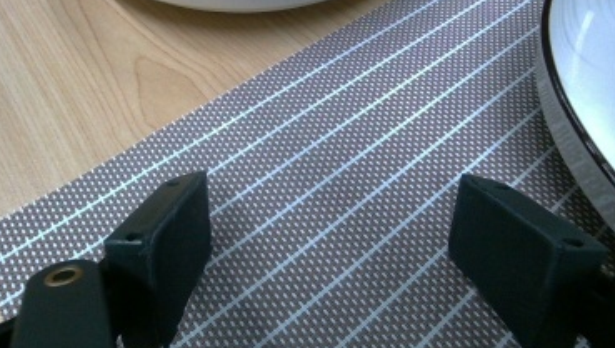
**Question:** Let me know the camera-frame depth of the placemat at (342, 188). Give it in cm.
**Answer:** 11.4 centimeters

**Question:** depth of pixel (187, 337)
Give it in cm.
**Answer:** 9.0 centimeters

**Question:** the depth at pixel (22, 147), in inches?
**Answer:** 4.6 inches

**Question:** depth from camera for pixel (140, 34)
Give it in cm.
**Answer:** 14.7 centimeters

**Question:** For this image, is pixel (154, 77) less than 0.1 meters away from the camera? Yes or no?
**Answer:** no

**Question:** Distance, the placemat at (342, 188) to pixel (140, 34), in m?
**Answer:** 0.107 meters

